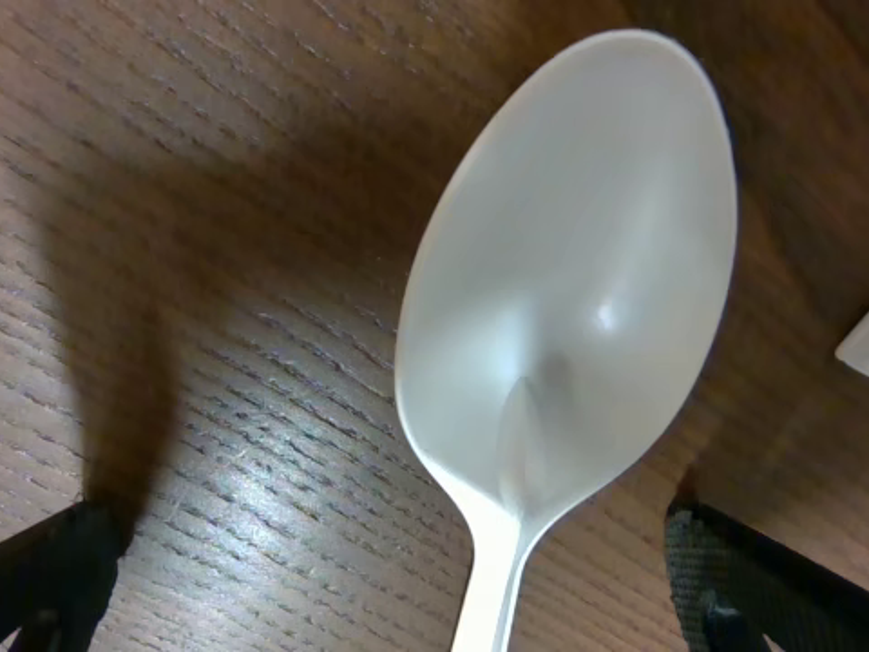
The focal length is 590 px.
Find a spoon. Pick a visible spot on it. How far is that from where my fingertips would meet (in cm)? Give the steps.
Where the fingertips would meet: at (378, 535), depth ≈ 9.5 cm
Spoon: at (571, 278), depth ≈ 7.7 cm
Ahead = object depth - fingertip depth = 7.7 - 9.5 = -1.8 cm
Right of the fingertips ≈ 2.5 cm
Down from the fingertips ≈ -4.0 cm
Straight-line distance = √(ahead² + right² + down²) = √((-1.8)² + 2.5² + (-4.0)²) = 5.0 cm
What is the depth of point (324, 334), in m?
0.083
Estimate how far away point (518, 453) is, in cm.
8.3
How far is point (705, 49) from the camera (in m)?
0.068
